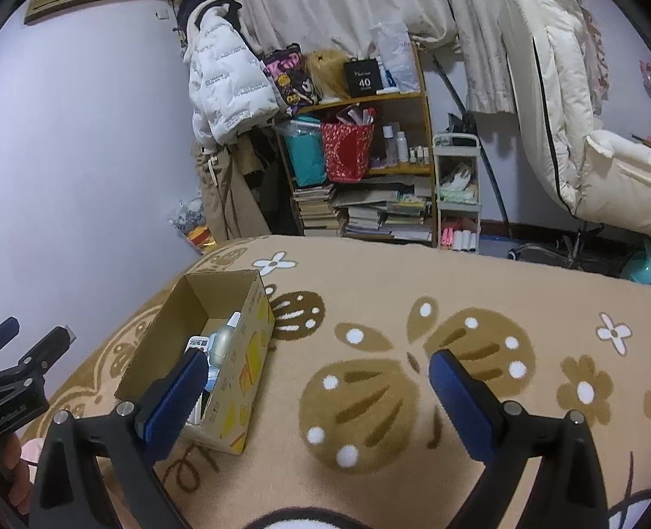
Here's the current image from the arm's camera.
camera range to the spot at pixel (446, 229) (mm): 1152
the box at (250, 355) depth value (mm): 327
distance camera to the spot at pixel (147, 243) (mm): 1176
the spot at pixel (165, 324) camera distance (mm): 345
